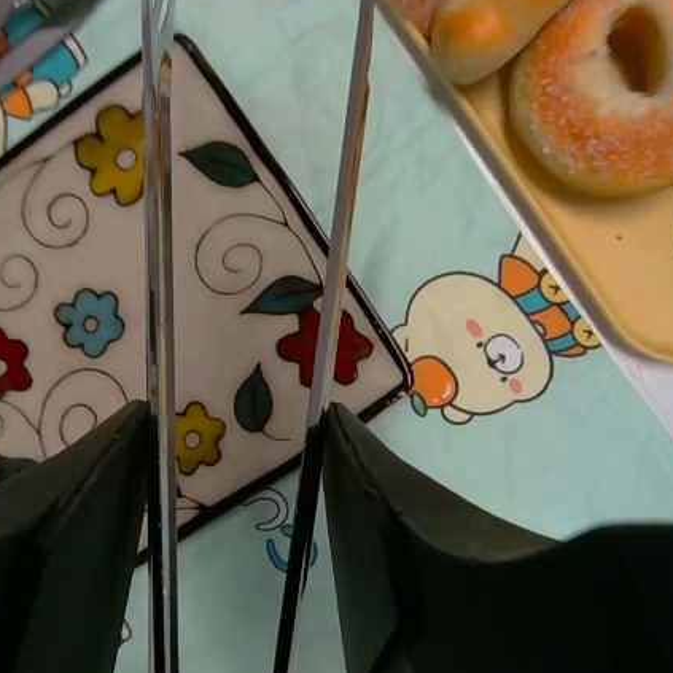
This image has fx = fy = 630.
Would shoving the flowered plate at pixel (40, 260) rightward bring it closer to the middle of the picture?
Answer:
yes
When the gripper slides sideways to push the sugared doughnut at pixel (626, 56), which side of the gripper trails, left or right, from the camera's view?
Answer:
left
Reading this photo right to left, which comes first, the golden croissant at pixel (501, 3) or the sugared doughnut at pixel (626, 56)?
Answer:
the sugared doughnut
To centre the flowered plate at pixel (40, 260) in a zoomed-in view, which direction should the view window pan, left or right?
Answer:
left
